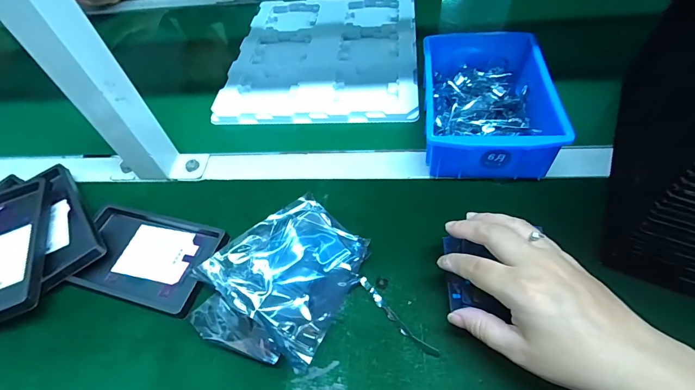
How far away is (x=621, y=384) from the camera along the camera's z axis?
0.202 metres

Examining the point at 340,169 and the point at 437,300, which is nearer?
the point at 437,300

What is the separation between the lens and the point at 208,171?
0.446 meters

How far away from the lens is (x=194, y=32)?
124.7 cm

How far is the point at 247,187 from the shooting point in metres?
0.433

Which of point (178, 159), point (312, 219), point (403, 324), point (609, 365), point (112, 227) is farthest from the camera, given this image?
point (178, 159)

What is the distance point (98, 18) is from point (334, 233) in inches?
30.19

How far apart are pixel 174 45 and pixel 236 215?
1108 millimetres

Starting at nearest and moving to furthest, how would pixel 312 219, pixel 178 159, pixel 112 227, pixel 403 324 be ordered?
pixel 403 324 < pixel 312 219 < pixel 112 227 < pixel 178 159

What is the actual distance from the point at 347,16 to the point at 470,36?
0.849 ft

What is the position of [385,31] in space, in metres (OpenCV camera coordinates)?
(0.061, -0.266, 0.591)

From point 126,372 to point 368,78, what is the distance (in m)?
0.441

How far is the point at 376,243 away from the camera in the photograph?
366 mm

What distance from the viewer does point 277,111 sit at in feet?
1.633

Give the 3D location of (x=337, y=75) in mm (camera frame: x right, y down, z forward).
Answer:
(-15, -173, 530)

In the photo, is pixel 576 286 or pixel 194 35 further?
pixel 194 35

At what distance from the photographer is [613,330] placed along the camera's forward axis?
0.692 feet

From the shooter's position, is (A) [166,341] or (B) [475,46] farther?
(B) [475,46]

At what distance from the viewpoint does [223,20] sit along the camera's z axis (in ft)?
4.052

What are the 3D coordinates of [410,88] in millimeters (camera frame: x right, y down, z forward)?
(85, -142, 489)

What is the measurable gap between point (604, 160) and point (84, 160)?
63.2 cm

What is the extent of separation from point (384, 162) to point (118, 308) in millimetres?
310

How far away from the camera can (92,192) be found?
44.3cm
